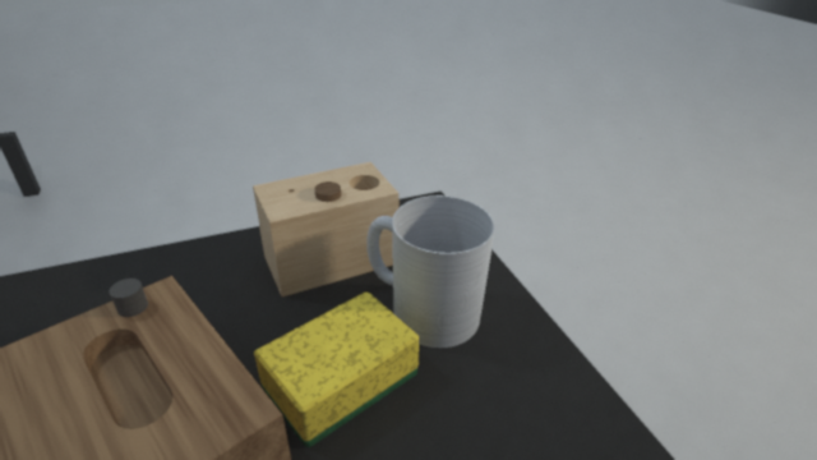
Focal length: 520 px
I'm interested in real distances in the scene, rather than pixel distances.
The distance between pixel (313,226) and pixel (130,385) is 16.3 cm.
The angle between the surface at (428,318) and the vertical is 1 deg.
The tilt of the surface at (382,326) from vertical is 90 deg.
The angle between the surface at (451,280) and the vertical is 1 deg.
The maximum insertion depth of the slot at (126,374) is 1.4 cm.
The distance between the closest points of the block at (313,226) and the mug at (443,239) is 2.1 cm.
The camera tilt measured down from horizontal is 35 deg.
